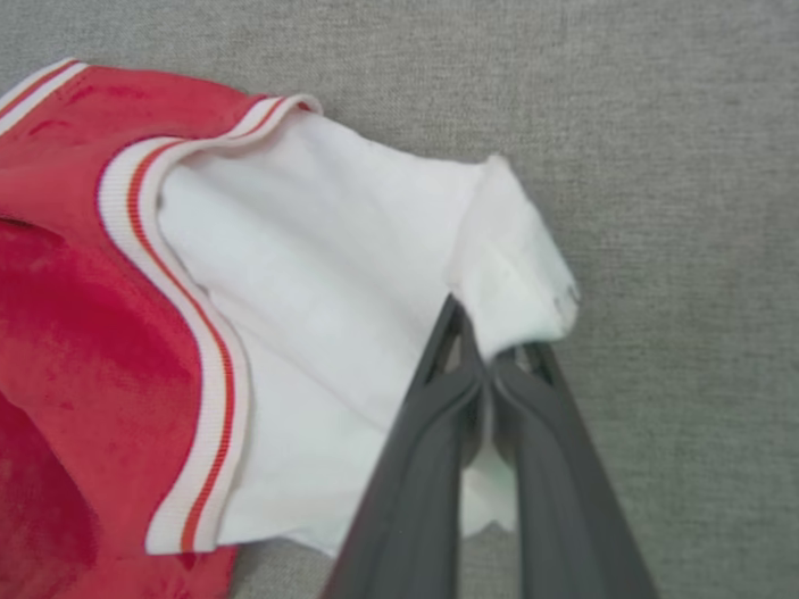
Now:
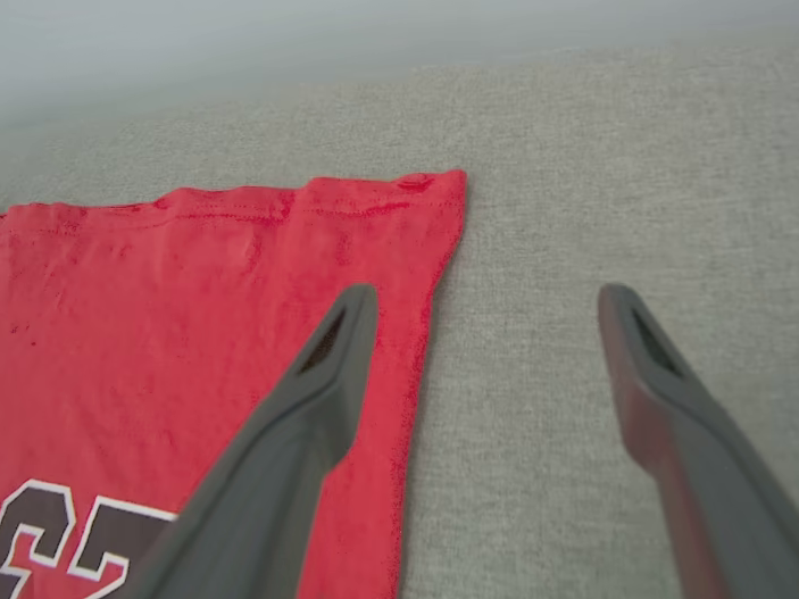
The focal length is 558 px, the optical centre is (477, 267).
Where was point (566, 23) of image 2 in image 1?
out of view
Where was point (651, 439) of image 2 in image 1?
on the gripper
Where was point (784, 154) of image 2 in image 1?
out of view
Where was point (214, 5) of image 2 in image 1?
out of view
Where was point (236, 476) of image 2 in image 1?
on the gripper
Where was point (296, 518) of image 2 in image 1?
on the gripper
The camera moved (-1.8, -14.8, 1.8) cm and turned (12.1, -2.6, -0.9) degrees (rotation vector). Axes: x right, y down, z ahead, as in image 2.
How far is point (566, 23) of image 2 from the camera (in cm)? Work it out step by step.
Match in image 1: out of view, so can't triangulate
Depth by eye ≈ 44.9 cm
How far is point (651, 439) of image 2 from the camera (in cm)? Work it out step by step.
Match in image 1: it moves with the camera, so can't triangulate
Depth by eye ≈ 8.2 cm
